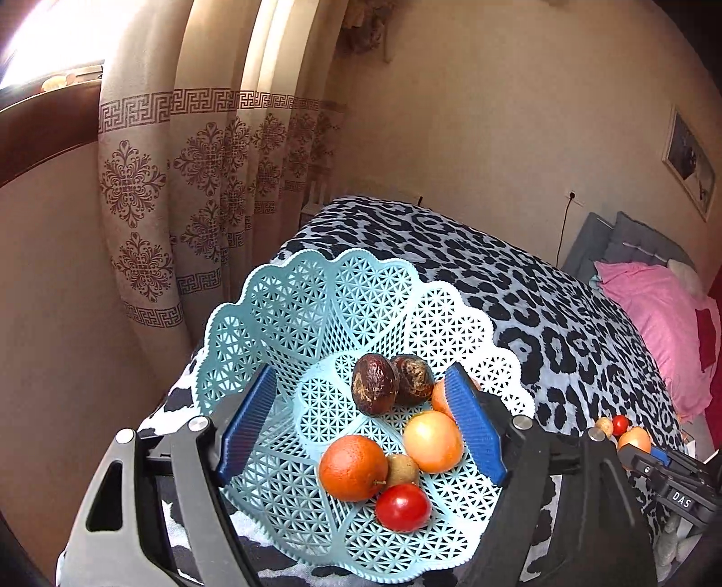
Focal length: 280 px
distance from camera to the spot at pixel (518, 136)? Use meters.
1.25 m
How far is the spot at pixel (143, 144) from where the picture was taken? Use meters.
0.28 m
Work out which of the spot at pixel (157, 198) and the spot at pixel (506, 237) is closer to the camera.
the spot at pixel (157, 198)
